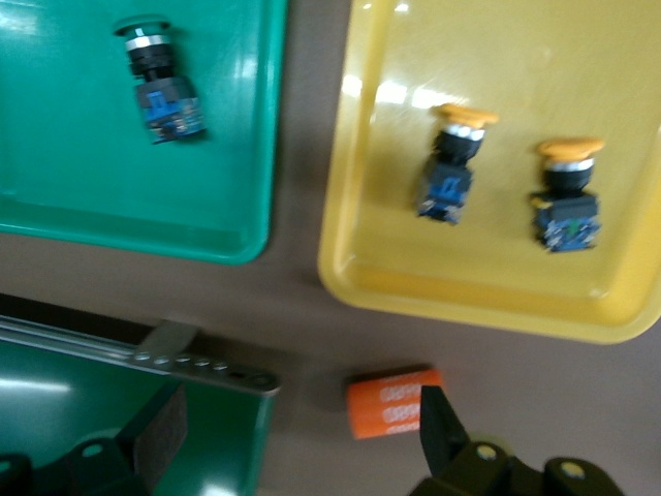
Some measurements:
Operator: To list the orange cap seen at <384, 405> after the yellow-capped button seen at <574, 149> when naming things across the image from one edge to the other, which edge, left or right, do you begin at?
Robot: Right.
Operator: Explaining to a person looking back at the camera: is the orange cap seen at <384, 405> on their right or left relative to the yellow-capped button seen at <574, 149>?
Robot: Right.
